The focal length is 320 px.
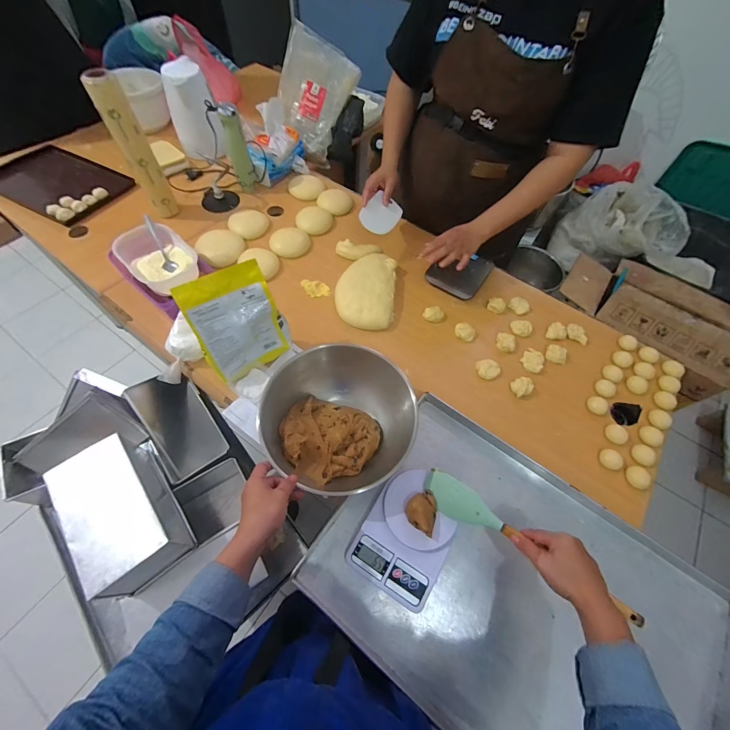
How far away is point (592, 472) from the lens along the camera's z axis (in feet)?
2.084

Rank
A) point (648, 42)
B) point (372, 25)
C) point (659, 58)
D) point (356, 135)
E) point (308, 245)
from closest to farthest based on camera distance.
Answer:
point (648, 42), point (308, 245), point (356, 135), point (659, 58), point (372, 25)

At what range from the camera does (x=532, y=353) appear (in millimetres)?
744

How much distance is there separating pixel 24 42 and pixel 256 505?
67.23 inches

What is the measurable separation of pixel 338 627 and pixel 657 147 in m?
2.310

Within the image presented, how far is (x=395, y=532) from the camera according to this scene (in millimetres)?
533

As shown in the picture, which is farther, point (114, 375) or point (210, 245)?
point (114, 375)

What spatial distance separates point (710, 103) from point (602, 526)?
1.947m

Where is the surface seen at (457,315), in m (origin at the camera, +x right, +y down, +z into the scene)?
(0.227, -0.122, 0.792)

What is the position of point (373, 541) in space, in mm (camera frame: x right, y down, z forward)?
(14, 291, 533)

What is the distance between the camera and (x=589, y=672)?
33.7cm

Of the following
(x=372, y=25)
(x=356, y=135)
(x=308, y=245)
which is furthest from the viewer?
(x=372, y=25)

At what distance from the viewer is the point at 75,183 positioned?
0.988 metres

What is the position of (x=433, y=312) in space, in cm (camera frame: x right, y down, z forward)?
(16.5, -12.7, 77.9)

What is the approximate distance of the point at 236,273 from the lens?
586mm

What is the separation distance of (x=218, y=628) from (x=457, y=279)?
80.3 centimetres

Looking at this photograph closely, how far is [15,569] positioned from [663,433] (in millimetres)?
1914

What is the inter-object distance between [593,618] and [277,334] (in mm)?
652

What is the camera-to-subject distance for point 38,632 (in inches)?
40.76

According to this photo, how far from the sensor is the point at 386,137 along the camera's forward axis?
2.687 feet

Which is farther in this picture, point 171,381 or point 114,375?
point 114,375

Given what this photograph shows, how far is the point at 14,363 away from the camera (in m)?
1.456

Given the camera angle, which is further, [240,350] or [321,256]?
[321,256]
